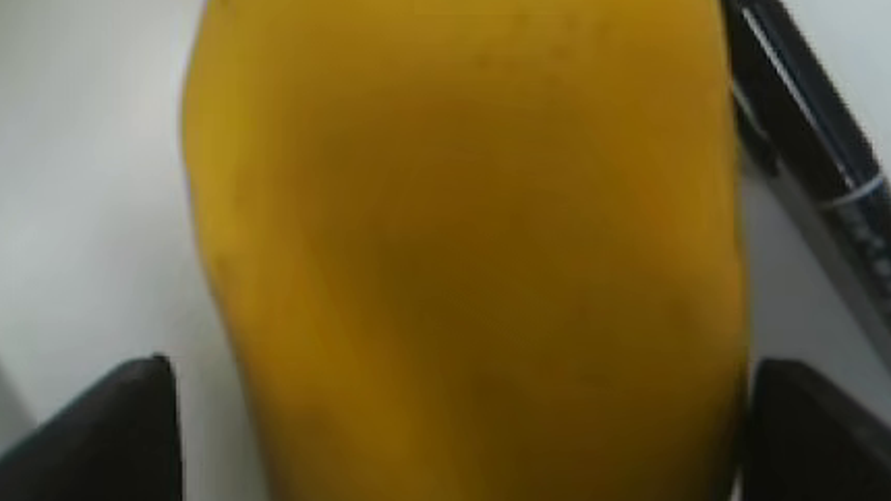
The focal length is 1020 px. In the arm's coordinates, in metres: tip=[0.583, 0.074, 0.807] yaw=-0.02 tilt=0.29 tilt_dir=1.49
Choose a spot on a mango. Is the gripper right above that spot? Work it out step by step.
Mango: at (461, 133)
Spot straight below the gripper: (458, 460)
Error right in the image ~ -0.001 m
Error up in the image ~ 0.040 m
Image right, in the arm's axes = (cos(yaw), sin(yaw)) = (cos(-0.02), sin(-0.02)) = (1.000, -0.020)
Image up, in the arm's axes = (-sin(yaw), cos(yaw)) = (0.020, 1.000)
Move = error right * image right + error up * image up = -0.001 * (1.000, -0.020) + 0.040 * (0.020, 1.000) = (0.000, 0.040) m
New position = tip + move = (0.583, 0.074) + (0.000, 0.040) = (0.583, 0.114) m
Distance to move = sqrt(0.000**2 + 0.040**2) = 0.040 m
Lined up (within 0.02 m)? 0.040 >= 0.02, so no
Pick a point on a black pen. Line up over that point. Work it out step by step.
Black pen: at (800, 133)
Spot straight below the gripper: (458, 460)
Error right in the image ~ 0.049 m
Error up in the image ~ 0.037 m
Image right, in the arm's axes = (cos(yaw), sin(yaw)) = (cos(-0.02), sin(-0.02)) = (1.000, -0.020)
Image up, in the arm's axes = (-sin(yaw), cos(yaw)) = (0.020, 1.000)
Move = error right * image right + error up * image up = 0.049 * (1.000, -0.020) + 0.037 * (0.020, 1.000) = (0.050, 0.036) m
New position = tip + move = (0.583, 0.074) + (0.050, 0.036) = (0.633, 0.110) m
Distance to move = sqrt(0.050**2 + 0.036**2) = 0.062 m
Lined up already (within 0.02 m)? 0.062 >= 0.02, so no
